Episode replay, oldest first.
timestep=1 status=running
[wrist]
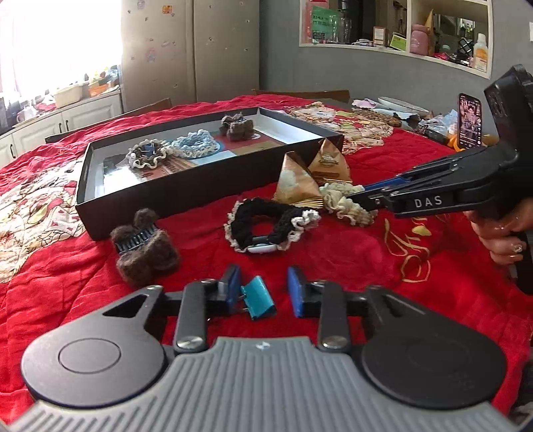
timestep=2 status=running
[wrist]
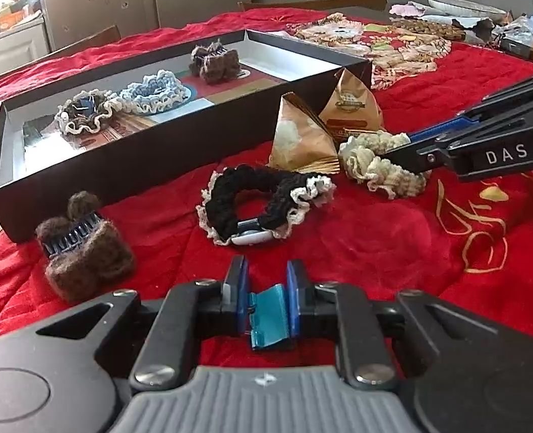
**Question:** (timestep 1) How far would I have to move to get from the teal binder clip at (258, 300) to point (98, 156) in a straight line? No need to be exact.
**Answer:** 34 centimeters.

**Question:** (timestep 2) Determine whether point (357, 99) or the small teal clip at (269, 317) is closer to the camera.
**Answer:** The small teal clip at (269, 317).

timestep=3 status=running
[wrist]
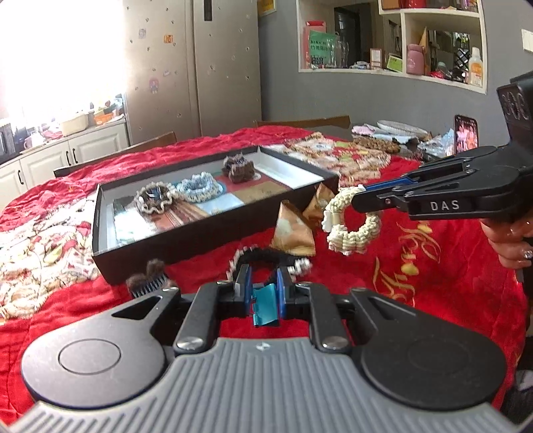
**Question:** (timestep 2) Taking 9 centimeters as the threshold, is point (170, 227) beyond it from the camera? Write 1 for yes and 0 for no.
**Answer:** 1

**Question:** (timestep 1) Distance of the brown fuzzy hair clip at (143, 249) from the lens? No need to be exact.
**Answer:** 15 centimeters.

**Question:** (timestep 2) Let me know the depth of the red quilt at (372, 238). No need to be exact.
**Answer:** 19 centimeters.

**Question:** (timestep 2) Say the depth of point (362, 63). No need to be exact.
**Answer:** 30 centimeters.

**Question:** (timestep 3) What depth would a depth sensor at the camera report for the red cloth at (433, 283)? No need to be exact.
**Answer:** 19 centimeters.

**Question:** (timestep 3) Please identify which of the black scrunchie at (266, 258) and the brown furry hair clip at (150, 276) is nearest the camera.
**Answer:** The brown furry hair clip.

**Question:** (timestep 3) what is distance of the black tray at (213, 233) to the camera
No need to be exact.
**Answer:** 26 centimeters.

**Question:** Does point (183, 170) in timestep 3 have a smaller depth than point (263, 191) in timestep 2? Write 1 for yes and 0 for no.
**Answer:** 0

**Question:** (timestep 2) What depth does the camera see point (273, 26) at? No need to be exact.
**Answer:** 59 centimeters.

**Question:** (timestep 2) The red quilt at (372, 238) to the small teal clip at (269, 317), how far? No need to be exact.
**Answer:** 8 centimeters.

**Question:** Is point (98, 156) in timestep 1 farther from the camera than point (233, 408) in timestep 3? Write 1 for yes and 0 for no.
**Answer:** 1

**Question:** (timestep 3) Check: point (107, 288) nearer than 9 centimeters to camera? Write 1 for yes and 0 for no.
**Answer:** 0

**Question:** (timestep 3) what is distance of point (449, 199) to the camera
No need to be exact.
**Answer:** 12 centimeters.

